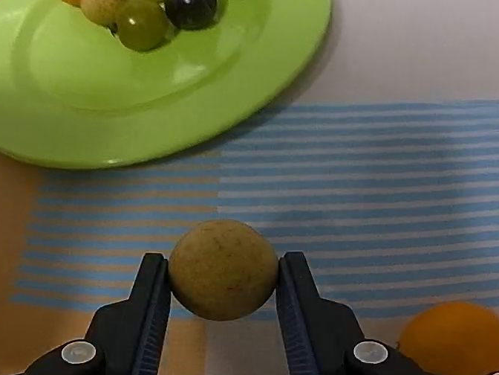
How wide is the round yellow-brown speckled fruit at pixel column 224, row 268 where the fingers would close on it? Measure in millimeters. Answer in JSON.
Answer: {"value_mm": 26}
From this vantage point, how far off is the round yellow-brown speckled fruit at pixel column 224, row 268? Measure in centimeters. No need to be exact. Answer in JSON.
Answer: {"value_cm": 10}
